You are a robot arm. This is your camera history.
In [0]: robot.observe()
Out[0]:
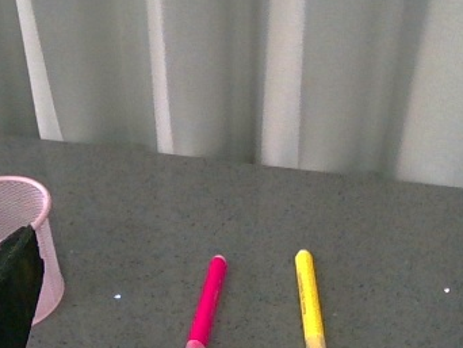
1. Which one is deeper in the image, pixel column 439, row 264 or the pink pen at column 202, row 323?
The more distant is pixel column 439, row 264.
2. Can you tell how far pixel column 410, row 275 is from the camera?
I'd say 50 cm.
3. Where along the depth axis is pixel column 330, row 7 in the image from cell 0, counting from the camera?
Its depth is about 53 cm.
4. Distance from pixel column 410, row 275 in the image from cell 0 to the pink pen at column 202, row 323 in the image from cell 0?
That's roughly 20 cm.
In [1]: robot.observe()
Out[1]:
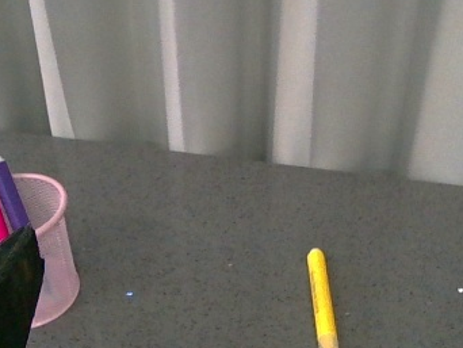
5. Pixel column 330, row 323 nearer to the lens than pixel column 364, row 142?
yes
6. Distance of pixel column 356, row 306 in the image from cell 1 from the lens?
47 cm.
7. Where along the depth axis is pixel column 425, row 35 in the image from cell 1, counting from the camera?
It's about 56 cm away.
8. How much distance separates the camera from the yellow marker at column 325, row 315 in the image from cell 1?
45 cm or so.
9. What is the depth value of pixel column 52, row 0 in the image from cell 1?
The camera is 57 cm from pixel column 52, row 0 in the image from cell 1.
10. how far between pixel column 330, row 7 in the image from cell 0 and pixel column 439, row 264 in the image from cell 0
approx 27 cm
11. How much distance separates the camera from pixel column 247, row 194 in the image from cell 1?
It's roughly 60 cm from the lens.
